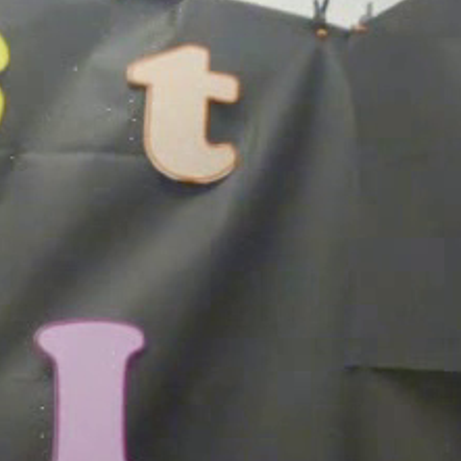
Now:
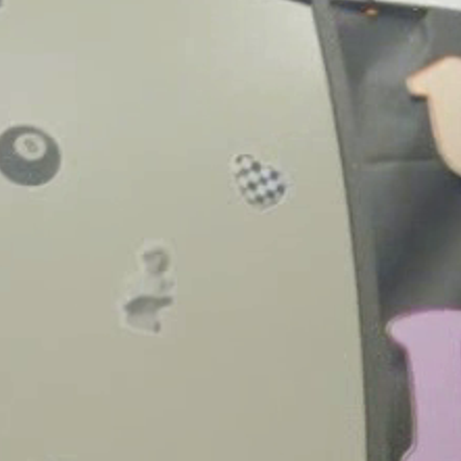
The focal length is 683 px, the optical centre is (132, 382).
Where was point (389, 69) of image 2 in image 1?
[113, 53]
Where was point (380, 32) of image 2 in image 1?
[120, 13]
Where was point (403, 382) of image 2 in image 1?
[48, 398]
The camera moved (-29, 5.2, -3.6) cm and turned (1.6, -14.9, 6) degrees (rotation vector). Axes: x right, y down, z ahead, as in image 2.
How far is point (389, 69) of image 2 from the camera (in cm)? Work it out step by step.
Match in image 1: (113, 53)
Lens distortion: too large to triangulate
Estimated depth ~ 105.9 cm
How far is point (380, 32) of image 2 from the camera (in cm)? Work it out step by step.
Match in image 1: (120, 13)
Lens distortion: too large to triangulate
Estimated depth ~ 106.9 cm
